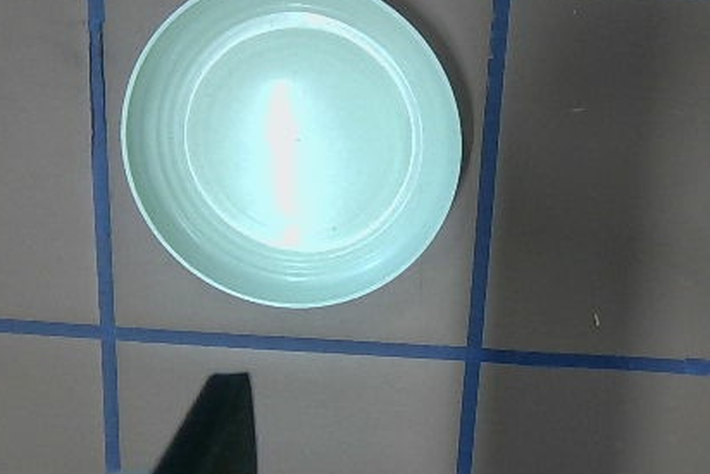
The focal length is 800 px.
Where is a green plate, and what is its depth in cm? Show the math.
Pixel: (293, 137)
Opposite edges: (121, 140), (462, 140)
Span in pixels = 462 - 121 = 341 px
Physical span ≈ 20.5 cm
Depth = focal length × physical span / span in pixels = 800 × 20.5 / 341 = 48.1 cm
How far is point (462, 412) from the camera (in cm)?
51.9
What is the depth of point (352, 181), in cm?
49.2
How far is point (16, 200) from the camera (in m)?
0.501
